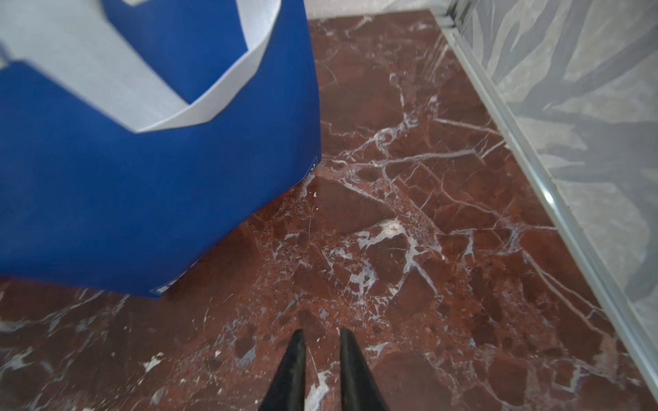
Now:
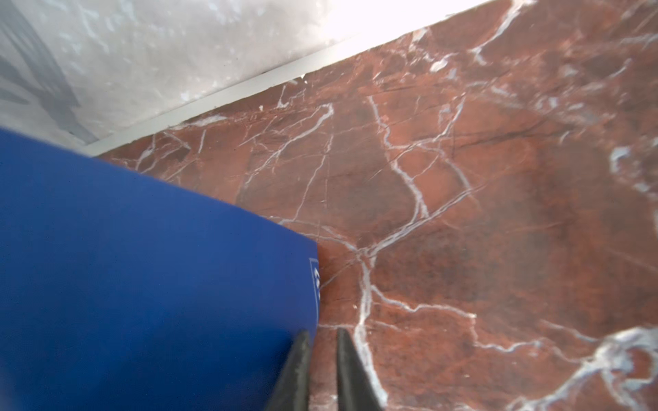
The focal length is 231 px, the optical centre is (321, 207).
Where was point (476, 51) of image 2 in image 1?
[346, 32]
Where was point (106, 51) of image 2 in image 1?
out of view
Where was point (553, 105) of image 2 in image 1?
[372, 56]
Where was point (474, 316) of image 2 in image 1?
[331, 124]
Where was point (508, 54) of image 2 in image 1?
[359, 35]
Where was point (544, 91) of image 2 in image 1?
[370, 51]
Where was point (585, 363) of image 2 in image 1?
[370, 138]
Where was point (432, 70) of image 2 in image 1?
[326, 35]
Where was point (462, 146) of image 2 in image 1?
[335, 65]
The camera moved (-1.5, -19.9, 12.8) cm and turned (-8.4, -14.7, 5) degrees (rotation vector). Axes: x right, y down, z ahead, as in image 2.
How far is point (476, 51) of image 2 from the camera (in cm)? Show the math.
Match in image 1: (346, 32)
Lens distortion: small, but non-square pixels can throw off triangulation
Depth by eye ≈ 16.8 cm
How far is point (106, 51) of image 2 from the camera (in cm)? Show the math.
Match in image 1: out of view, so can't triangulate
Depth by eye ≈ 19.2 cm
